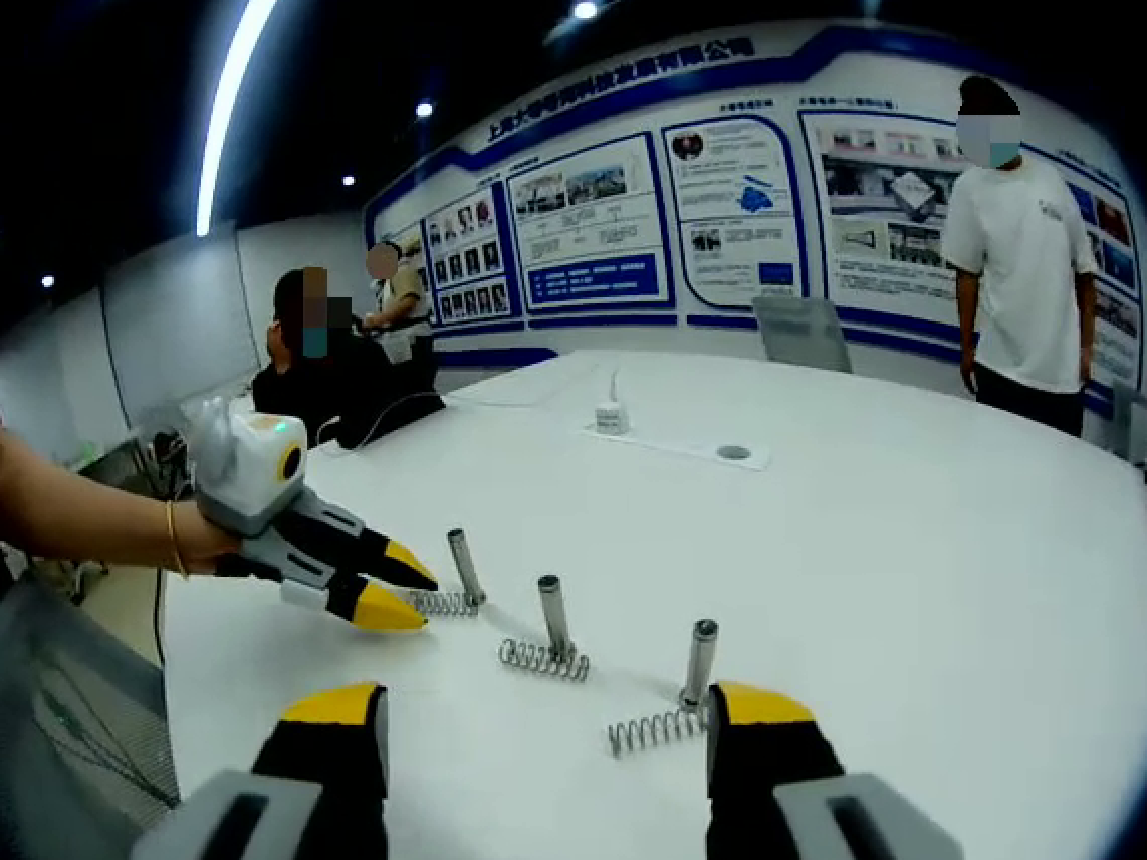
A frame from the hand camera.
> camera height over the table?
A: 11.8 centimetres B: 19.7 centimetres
B
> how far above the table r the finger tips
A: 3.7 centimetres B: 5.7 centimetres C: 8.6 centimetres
C
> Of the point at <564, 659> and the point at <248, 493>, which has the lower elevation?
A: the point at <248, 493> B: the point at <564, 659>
B
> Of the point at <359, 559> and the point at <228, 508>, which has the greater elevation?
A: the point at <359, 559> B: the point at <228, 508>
B
